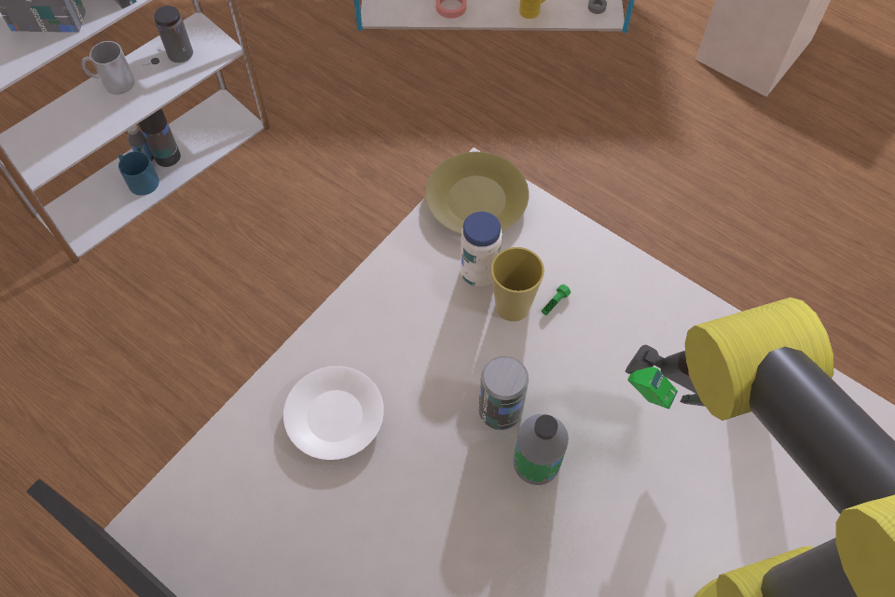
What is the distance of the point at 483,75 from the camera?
2.845m

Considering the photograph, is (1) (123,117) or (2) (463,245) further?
(1) (123,117)

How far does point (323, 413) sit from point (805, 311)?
28.21 inches

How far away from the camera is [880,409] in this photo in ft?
4.399

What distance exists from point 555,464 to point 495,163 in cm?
56.4

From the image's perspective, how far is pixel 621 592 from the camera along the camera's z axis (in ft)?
3.979

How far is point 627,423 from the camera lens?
1331mm

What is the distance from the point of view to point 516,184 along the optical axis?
1524 millimetres

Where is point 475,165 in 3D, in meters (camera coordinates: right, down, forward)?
(0.047, -0.229, 1.548)

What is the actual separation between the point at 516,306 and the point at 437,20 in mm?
1841

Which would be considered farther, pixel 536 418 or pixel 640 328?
pixel 640 328

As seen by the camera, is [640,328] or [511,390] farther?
[640,328]

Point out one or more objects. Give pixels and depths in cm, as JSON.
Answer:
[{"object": "can", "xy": [502, 392], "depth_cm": 122.3}, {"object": "cup", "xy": [516, 277], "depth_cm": 140.4}]

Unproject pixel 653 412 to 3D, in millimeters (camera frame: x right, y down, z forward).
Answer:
(307, 170, 1339)

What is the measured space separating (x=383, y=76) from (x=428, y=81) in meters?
0.143

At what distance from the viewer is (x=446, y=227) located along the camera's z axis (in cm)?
147.3

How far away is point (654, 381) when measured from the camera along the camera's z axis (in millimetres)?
1204

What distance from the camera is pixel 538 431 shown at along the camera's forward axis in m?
1.169
